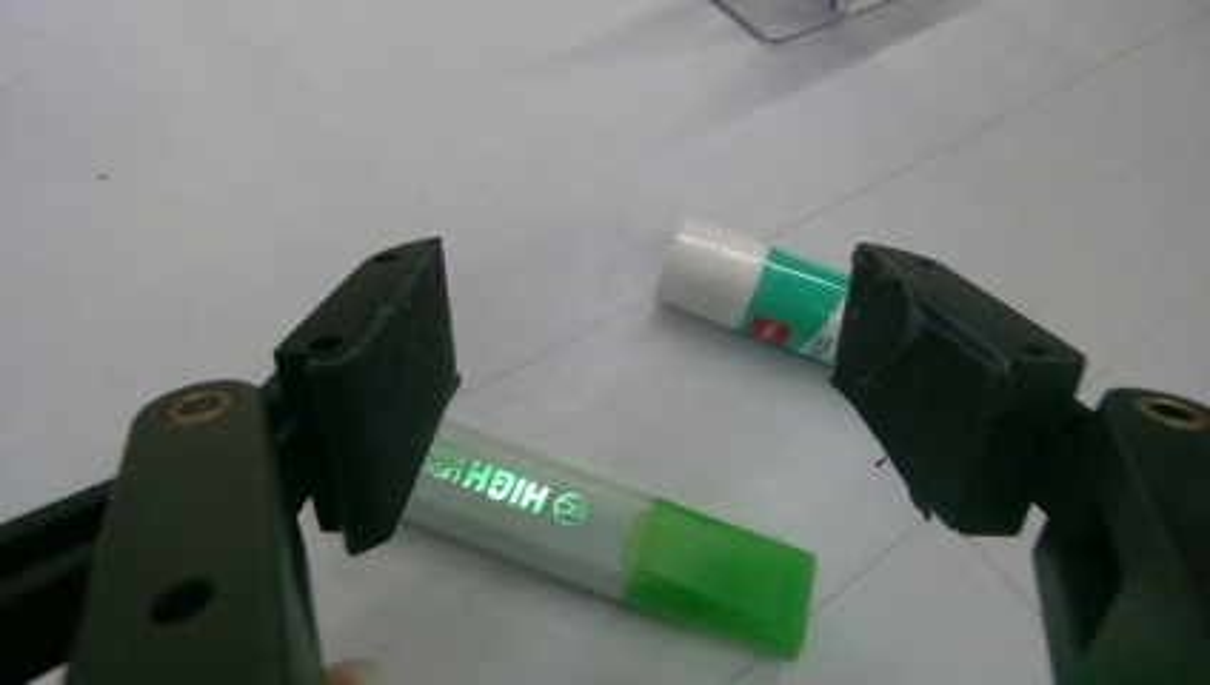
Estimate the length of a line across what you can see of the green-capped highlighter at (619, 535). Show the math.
Physical size ≈ 2.3 cm
Endpoints: (599, 591), (635, 492)
Size in the image = √((635 − 599)² + (591 − 492)²) = 105 px
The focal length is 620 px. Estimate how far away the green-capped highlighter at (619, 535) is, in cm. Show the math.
Distance = focal length × physical size / size in the image = 620 × 2.3 / 105 = 13.6 cm
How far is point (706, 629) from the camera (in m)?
0.13
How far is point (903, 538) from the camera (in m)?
0.15
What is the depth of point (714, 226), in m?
0.17
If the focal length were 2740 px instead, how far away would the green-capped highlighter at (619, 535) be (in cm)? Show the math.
Distance = focal length × physical size / size in the image = 2740 × 2.3 / 105 = 60.0 cm
